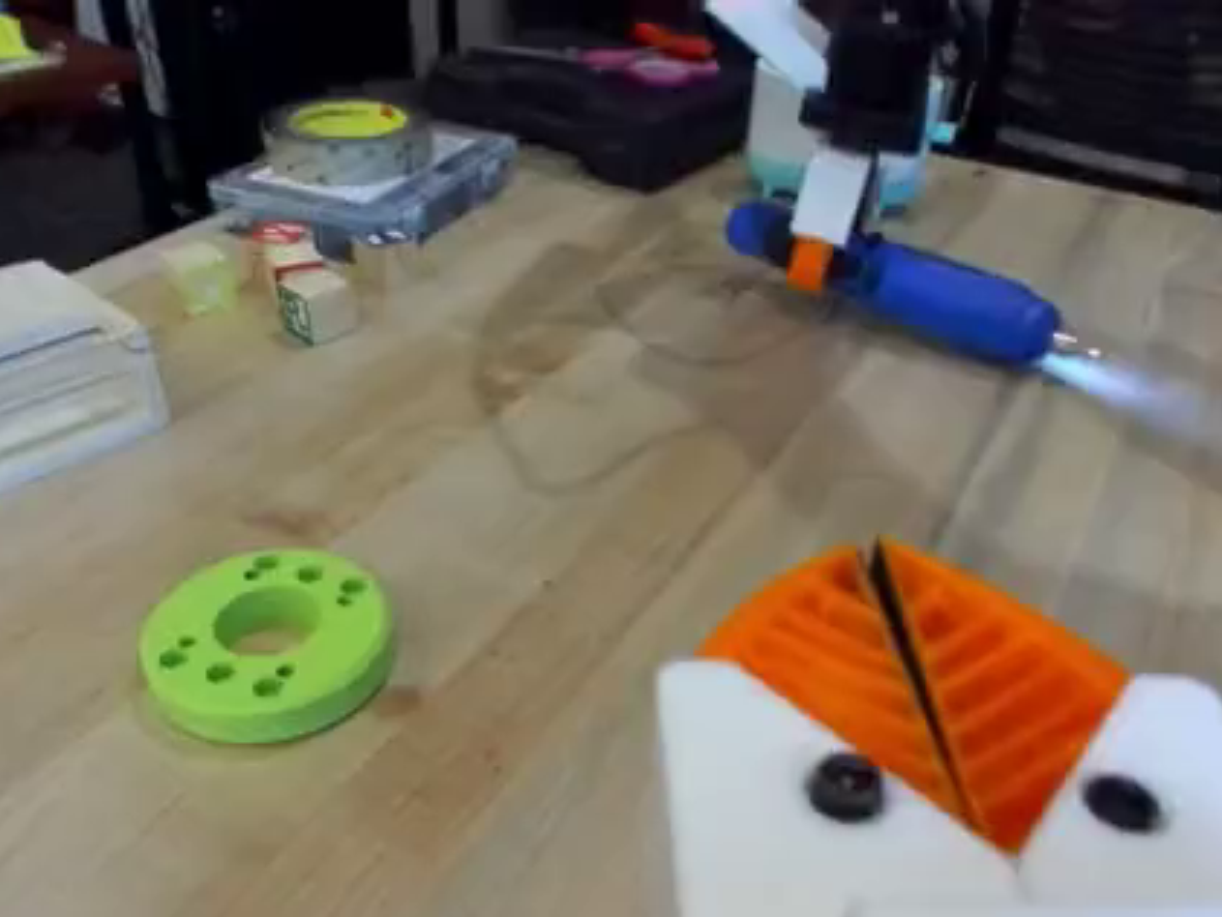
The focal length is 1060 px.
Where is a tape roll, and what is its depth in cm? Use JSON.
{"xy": [343, 143], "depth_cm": 68.5}
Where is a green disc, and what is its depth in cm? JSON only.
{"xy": [265, 636], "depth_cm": 40.3}
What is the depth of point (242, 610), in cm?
40.0
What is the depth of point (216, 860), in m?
0.331
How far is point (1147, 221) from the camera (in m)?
0.808
